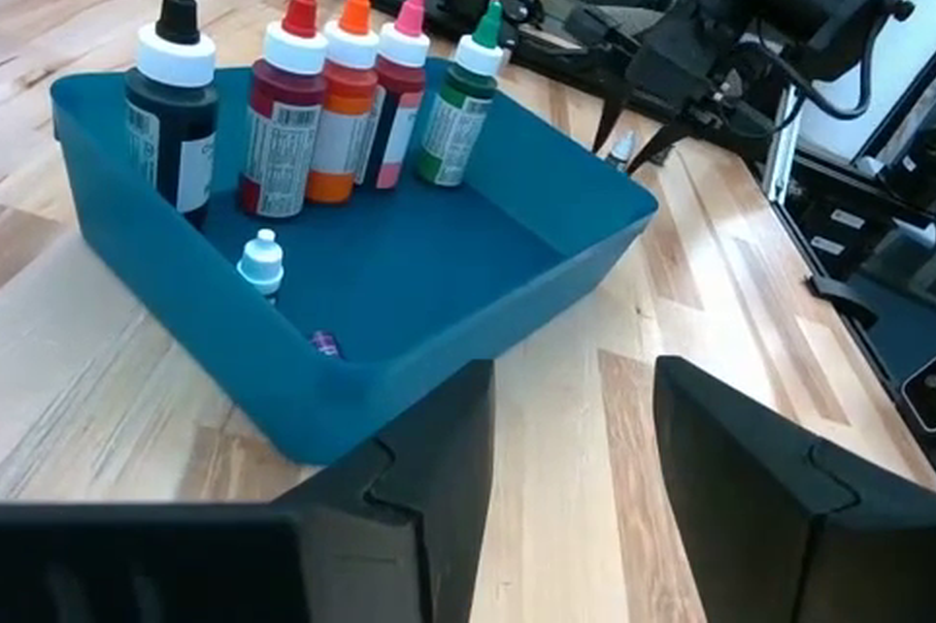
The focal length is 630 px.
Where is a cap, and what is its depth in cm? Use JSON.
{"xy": [267, 266], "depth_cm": 25.3}
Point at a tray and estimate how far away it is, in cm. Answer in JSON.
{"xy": [434, 270], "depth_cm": 36.0}
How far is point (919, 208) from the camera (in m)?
0.846
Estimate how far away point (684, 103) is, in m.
0.439
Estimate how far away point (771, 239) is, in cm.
59.8
